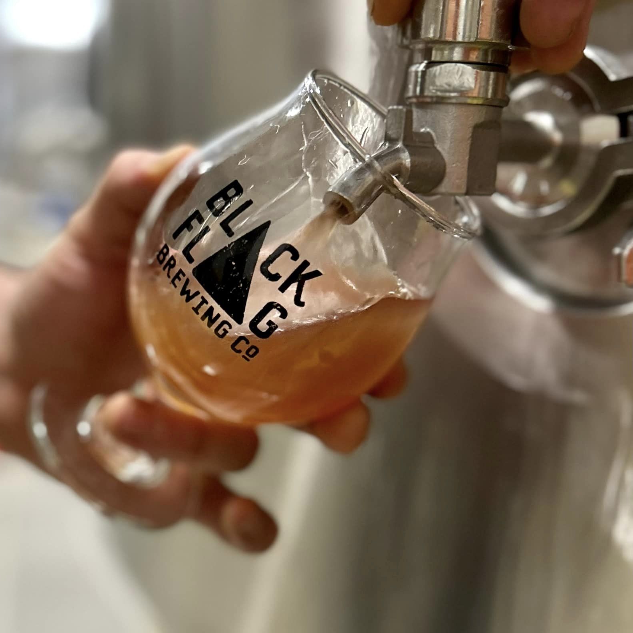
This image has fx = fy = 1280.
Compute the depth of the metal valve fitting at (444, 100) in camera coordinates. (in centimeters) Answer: 37.7
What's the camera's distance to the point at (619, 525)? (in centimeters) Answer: 42.6
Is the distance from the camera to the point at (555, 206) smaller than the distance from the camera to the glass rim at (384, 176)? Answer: no
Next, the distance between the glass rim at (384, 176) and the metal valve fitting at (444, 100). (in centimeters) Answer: 3.0
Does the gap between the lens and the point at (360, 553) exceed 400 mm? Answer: yes
